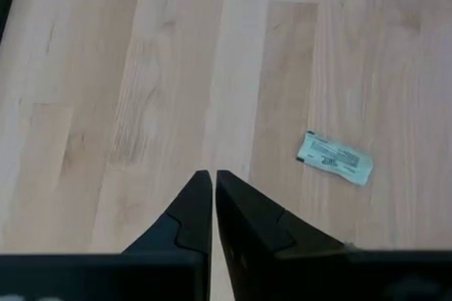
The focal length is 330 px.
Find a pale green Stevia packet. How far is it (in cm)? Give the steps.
Pixel: (323, 154)
Edge pixels: (302, 144), (369, 172)
Apparent size = √((369 - 302)² + (172 - 144)²) = 73 px
Real size ≈ 6.0 cm
Distance = focal length × real size / apparent size = 330 × 6.0 / 73 = 27.1 cm
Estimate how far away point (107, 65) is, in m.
0.35
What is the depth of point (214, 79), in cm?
32.4
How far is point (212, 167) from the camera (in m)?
0.31
